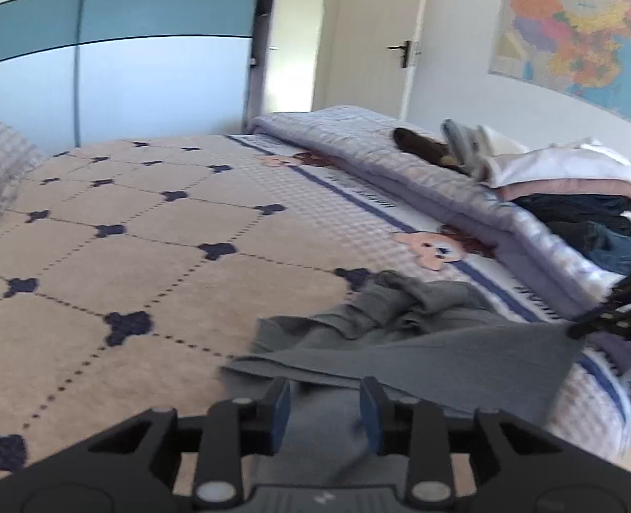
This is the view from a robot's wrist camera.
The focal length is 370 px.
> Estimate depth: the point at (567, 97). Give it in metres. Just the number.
1.384
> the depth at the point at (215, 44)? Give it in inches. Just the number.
62.1
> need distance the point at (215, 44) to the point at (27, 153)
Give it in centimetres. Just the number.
108.7
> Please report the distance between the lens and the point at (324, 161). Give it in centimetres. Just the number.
109.8
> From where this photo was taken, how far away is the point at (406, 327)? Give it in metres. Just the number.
0.389
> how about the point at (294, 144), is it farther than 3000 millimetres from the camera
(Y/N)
N
